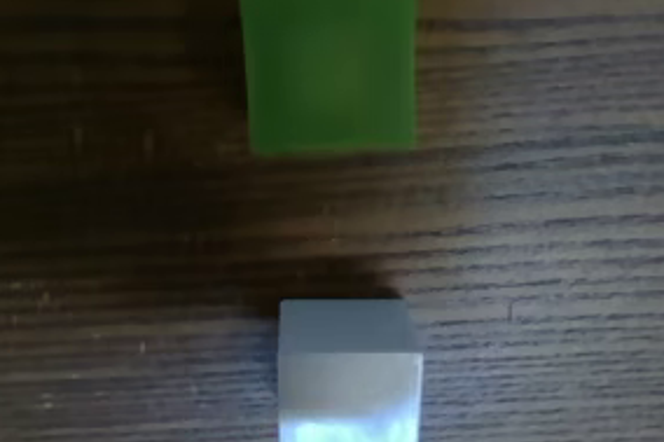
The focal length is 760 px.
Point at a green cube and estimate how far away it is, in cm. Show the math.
Location: (326, 19)
Edge pixels: (247, 63), (413, 56)
Size in the image = √((413 - 247)² + (63 - 56)²) = 166 px
Real size ≈ 2.5 cm
Depth = focal length · real size / size in the image = 760 · 2.5 / 166 = 11.4 cm
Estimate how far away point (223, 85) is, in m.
0.140
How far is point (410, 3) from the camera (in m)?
0.111
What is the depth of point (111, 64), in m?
0.138
